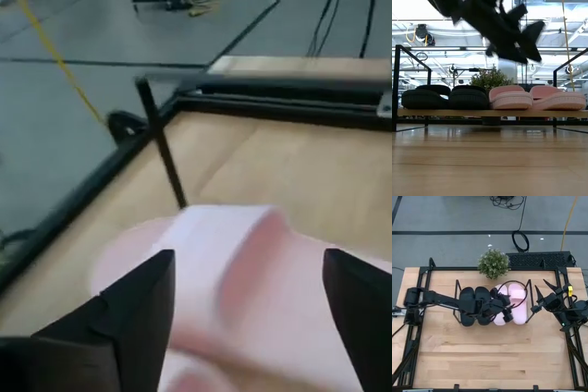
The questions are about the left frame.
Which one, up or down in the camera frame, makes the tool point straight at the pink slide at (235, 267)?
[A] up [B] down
B
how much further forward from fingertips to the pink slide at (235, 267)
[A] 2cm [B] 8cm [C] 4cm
B
